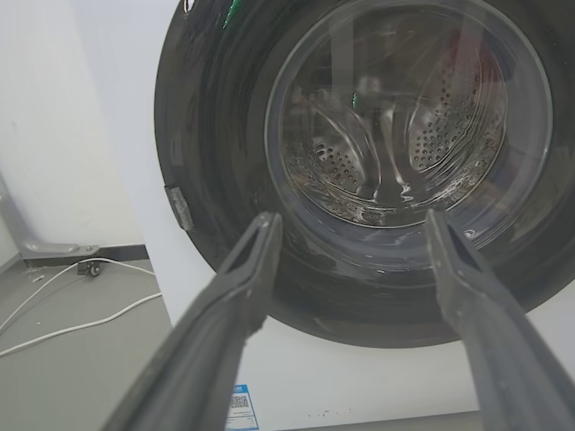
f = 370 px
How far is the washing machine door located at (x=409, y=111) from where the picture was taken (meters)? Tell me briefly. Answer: Its depth is about 0.404 m.
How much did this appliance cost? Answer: I can't tell what the appliance cost from the photo.
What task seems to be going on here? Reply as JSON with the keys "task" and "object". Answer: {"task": "reaching towards the front of the machine, perhaps to open or close its door", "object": "washing machine"}
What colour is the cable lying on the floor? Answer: The cable on the floor is white.
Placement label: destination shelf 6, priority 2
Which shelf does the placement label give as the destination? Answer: The label gives shelf 6 as the destination.
